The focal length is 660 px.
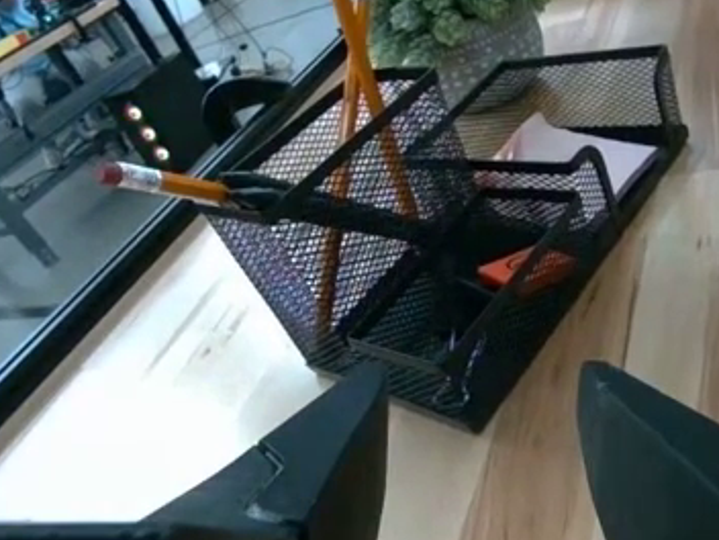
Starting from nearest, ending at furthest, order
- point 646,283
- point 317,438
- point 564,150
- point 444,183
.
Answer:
point 317,438 < point 646,283 < point 444,183 < point 564,150

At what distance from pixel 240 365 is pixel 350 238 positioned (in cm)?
12.2

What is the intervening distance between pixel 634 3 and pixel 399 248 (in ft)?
1.204

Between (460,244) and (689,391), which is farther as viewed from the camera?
(460,244)

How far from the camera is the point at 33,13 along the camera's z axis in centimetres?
376.5

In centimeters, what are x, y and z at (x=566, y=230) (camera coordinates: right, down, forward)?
(8.8, -1.7, 27.3)

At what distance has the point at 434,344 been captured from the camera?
28.8 centimetres

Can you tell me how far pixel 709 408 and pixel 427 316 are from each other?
0.410 ft

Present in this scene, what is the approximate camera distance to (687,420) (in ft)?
0.253

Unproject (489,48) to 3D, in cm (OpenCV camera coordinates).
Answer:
(8.6, -14.5, 43.0)

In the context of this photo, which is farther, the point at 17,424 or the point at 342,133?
the point at 17,424

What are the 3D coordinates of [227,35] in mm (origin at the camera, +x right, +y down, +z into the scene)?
(-986, -1785, 5223)

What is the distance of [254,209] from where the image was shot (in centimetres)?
26.0

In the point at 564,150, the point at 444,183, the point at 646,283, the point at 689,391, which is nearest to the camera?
the point at 689,391

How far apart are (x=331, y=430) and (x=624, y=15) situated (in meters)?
0.530

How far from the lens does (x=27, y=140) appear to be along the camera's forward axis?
11.588 ft

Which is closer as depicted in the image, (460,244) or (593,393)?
(593,393)

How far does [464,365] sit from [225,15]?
556.9 cm

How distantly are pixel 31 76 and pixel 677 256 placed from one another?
406.1 centimetres

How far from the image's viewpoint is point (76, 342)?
470 millimetres

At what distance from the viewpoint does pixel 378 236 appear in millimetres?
290

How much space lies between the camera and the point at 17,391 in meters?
0.438

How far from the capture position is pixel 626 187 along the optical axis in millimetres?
316
